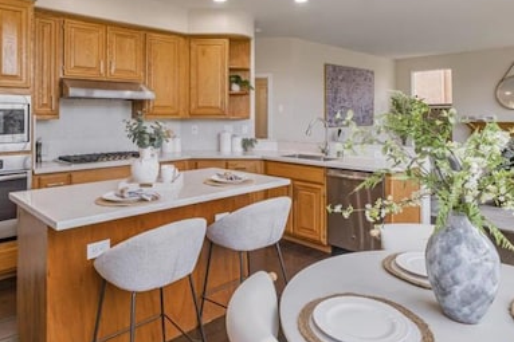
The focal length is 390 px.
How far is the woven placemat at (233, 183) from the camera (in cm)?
262.1
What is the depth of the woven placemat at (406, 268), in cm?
151.7
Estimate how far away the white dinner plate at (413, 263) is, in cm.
160.2
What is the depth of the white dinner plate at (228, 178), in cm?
273.0
